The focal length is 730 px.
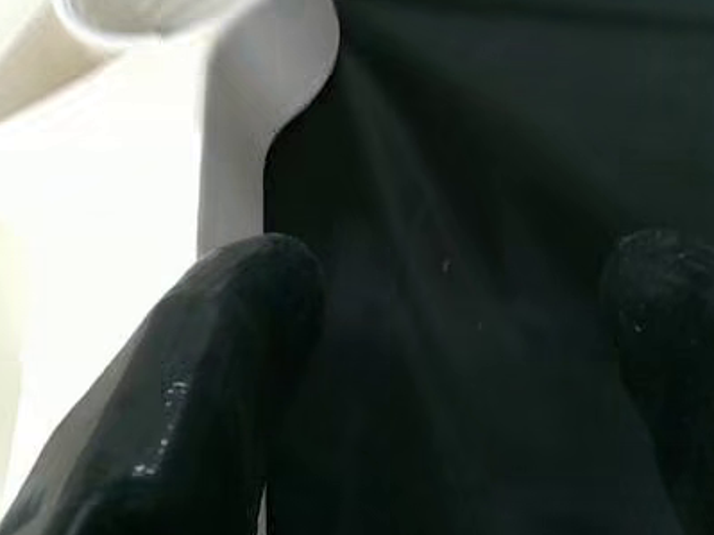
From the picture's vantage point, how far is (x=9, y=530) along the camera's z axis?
0.200 ft

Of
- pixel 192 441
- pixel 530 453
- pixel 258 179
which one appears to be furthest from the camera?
pixel 258 179

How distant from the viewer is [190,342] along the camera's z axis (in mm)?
69

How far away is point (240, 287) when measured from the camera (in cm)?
8.1

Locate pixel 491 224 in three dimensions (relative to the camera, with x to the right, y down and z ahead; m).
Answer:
(0.029, -0.010, 0.156)

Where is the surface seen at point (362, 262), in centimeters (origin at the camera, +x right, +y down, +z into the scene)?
(0.1, -0.2, 15.7)

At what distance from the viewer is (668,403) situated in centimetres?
8.1

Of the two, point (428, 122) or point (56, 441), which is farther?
point (428, 122)

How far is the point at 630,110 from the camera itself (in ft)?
0.55

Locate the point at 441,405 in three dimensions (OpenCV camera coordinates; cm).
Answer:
(1.5, 2.5, 13.3)

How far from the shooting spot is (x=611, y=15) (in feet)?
0.61

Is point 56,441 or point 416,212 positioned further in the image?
point 416,212

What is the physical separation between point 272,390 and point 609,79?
131 millimetres

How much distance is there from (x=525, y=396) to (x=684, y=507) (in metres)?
0.05

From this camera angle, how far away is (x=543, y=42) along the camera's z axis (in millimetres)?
184

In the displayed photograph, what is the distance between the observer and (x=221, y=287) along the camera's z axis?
0.08 meters

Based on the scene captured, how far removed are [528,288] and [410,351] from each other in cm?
2.7

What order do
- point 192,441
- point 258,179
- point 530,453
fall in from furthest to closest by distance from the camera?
point 258,179, point 530,453, point 192,441

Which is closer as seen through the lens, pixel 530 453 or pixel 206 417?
pixel 206 417

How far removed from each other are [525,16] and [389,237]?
0.08 metres

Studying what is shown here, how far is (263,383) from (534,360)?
2.82 inches

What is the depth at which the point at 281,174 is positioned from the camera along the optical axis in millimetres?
175

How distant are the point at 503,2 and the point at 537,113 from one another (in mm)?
43
